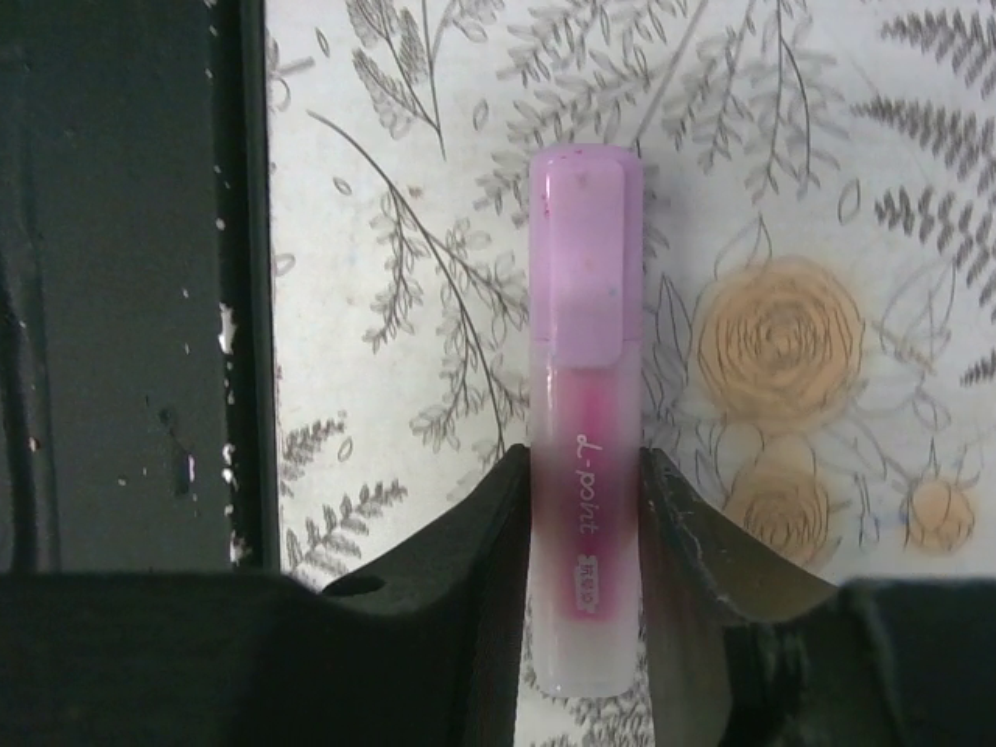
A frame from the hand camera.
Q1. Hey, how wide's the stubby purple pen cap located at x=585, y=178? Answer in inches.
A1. 0.9 in

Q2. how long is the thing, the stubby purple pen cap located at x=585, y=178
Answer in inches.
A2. 1.7 in

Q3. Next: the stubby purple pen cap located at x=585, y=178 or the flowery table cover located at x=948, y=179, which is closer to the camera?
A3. The stubby purple pen cap

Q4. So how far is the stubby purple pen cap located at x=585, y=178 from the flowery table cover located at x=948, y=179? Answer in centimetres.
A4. 8.5 cm

